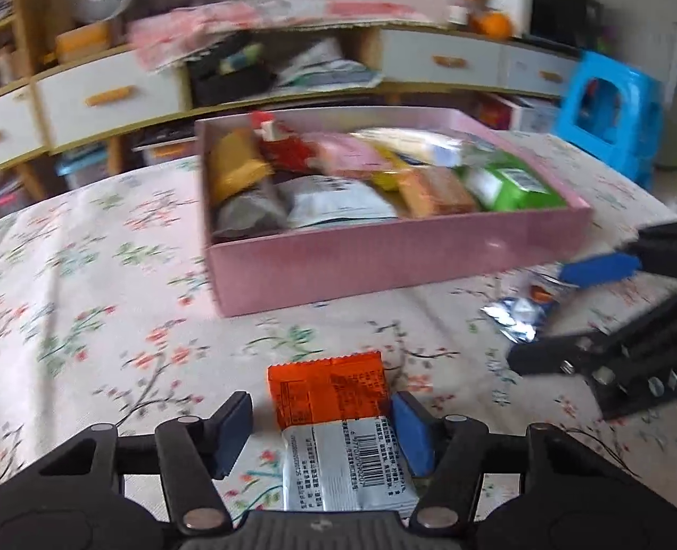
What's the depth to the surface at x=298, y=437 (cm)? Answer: 13.5 cm or so.
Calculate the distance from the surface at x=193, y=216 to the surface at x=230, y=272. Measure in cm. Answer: Around 11.4 cm, point to point.
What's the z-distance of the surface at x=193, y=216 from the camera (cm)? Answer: I'd say 27.0 cm.
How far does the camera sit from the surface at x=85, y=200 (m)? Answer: The surface at x=85, y=200 sits about 0.290 m away.
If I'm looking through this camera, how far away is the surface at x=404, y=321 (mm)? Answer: Approximately 200 mm.
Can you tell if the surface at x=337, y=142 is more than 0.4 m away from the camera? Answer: no
